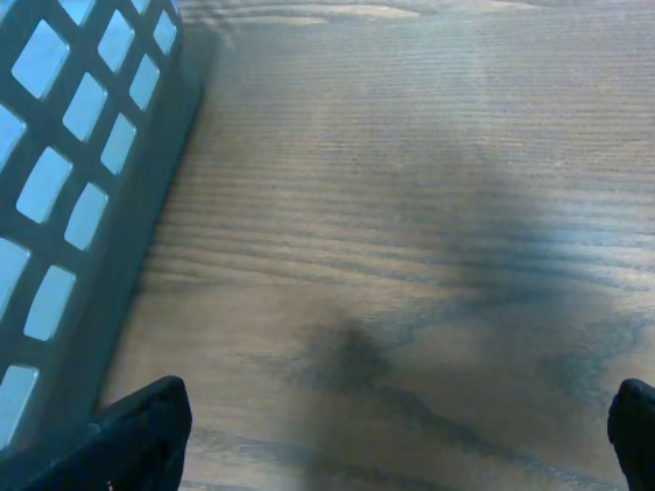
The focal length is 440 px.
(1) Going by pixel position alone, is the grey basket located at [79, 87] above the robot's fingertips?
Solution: Yes.
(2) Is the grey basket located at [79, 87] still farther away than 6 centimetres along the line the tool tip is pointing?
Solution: Yes.
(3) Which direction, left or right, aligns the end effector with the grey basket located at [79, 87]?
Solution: I'm going with left.
